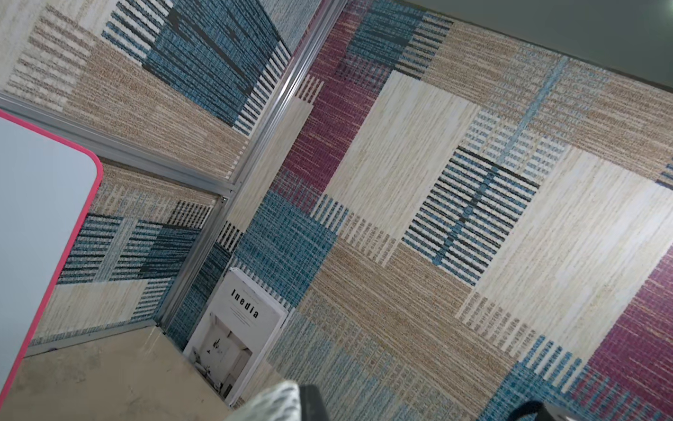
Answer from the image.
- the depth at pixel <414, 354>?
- 65.3 cm.
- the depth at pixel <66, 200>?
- 30.4 cm.
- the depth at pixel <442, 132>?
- 69.5 cm.
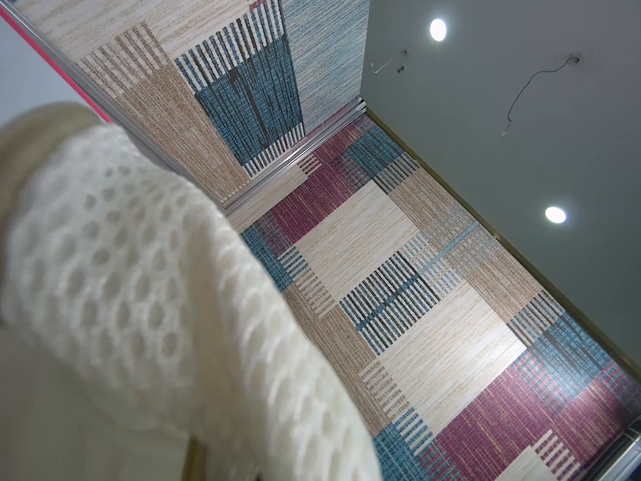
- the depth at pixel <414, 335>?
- 69.5 cm.
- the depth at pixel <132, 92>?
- 42.4 cm.
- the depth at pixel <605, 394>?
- 63.9 cm.
